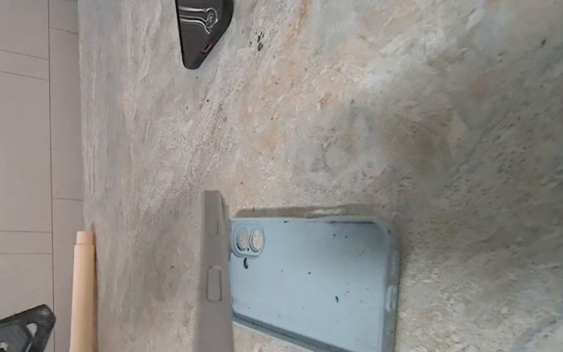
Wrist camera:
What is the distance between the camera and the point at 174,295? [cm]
Around 41.1 cm.
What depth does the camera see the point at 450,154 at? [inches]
Maybe 8.4 in.
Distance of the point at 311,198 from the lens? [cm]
It's roughly 27.6 cm from the lens.
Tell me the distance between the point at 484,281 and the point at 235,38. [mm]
Looks like 251 mm.
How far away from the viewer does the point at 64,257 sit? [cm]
It's roughly 72.8 cm from the lens.
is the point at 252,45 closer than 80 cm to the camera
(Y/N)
Y
